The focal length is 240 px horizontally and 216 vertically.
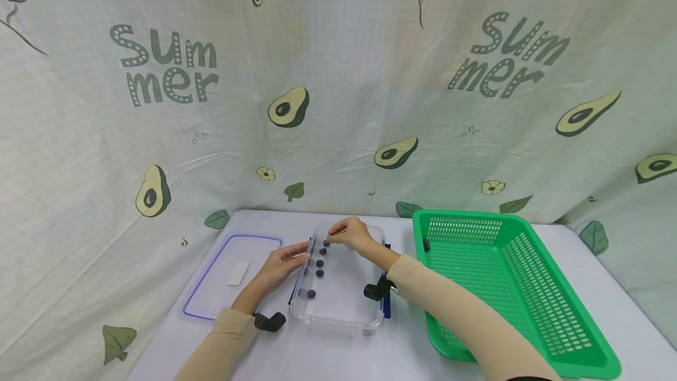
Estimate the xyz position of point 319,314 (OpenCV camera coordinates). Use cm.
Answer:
(-3.9, 29.2, 51.5)

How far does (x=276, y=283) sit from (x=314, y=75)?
0.47m

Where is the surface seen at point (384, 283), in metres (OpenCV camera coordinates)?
(0.085, 0.185, 0.434)

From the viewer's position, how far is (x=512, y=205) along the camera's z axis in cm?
65.8

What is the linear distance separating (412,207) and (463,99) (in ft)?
1.16

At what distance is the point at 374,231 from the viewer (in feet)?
1.93

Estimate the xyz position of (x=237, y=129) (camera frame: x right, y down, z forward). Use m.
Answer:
(-0.228, -0.153, 0.549)

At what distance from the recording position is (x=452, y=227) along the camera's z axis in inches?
24.61

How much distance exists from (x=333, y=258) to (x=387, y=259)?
0.733 ft

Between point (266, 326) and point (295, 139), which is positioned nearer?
point (266, 326)

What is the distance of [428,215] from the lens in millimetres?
615

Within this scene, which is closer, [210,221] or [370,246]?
[370,246]

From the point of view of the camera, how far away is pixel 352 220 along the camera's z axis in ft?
1.74

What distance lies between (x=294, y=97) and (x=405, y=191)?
0.39 m

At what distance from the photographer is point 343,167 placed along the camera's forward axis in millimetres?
617

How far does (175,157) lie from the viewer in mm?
508

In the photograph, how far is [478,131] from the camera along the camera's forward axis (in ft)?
1.69

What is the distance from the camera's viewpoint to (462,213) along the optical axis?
0.61m

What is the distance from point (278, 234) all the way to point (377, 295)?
0.36 metres

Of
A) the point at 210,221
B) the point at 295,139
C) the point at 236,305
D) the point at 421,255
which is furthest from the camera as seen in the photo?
the point at 210,221

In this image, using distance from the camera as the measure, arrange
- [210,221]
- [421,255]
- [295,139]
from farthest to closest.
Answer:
[210,221] > [295,139] > [421,255]

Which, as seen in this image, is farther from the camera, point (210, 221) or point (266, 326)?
point (210, 221)

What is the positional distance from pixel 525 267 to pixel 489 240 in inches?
4.08
